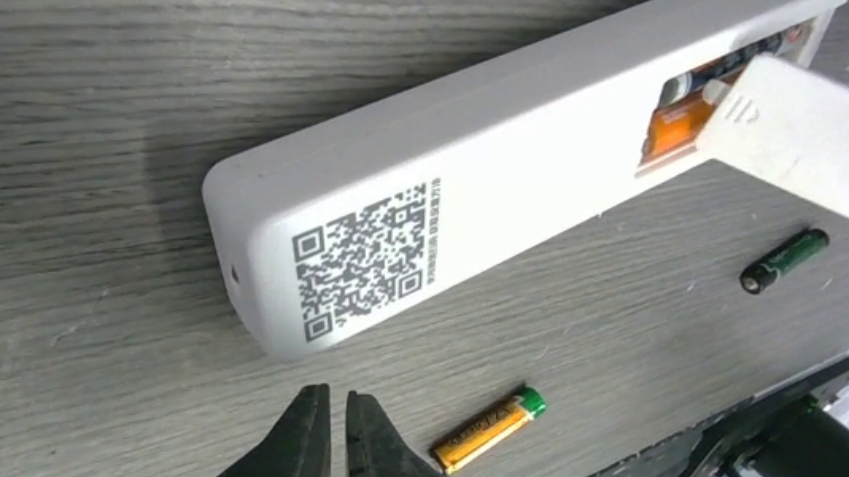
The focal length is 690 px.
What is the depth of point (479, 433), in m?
0.23
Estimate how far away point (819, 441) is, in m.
0.46
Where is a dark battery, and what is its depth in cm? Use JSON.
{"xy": [808, 242], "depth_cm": 28.5}
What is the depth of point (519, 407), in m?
0.23
